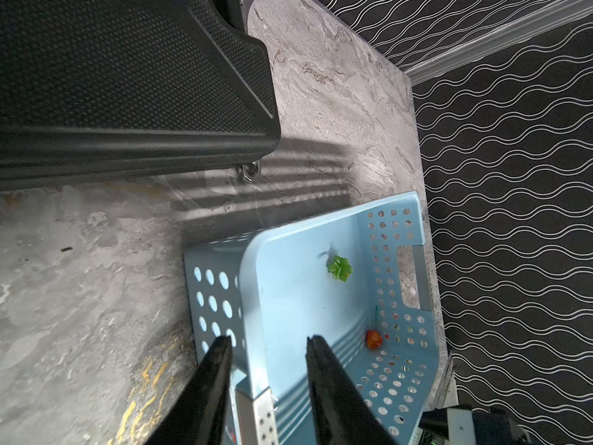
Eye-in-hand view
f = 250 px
please estimate depth for the spot at pixel (x=345, y=50)
(Unit: mm)

About 407 millimetres

Need depth of the green leaf tuft at (x=339, y=268) from the camera. (Unit: mm)

About 318 millimetres

So which is further, the spot at pixel (x=15, y=285) or the spot at pixel (x=483, y=135)?

The spot at pixel (x=483, y=135)

Where along the depth axis is the spot at pixel (x=113, y=149), counting from the camera? (Unit: mm)

About 91 millimetres

What's the camera's distance to the spot at pixel (x=503, y=401)? (Unit: mm)

About 709 millimetres

I'm wondering how far the spot at pixel (x=113, y=149) is from the green leaf tuft at (x=339, y=268). (Unit: mm)

About 271 millimetres

Depth order question: does the spot at pixel (x=229, y=302) come after the spot at pixel (x=540, y=158) going away from the camera? (Y/N)

N

